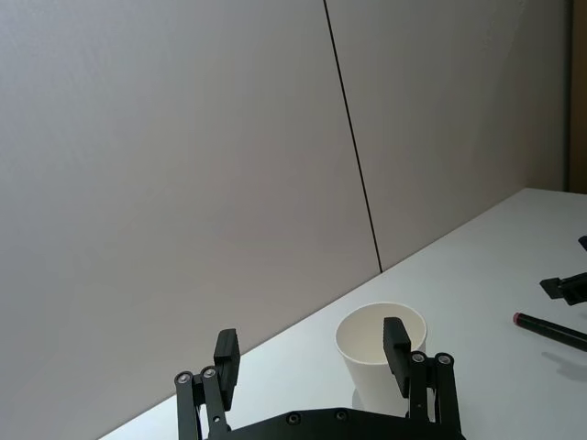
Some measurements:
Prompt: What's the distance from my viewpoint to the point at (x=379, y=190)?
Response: 0.60 m

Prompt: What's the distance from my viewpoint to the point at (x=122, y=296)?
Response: 0.44 m

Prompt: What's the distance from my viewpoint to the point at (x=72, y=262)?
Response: 0.40 m

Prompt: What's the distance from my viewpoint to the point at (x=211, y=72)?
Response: 0.44 m

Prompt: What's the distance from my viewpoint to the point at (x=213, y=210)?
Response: 0.47 m

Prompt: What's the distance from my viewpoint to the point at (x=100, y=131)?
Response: 0.39 m

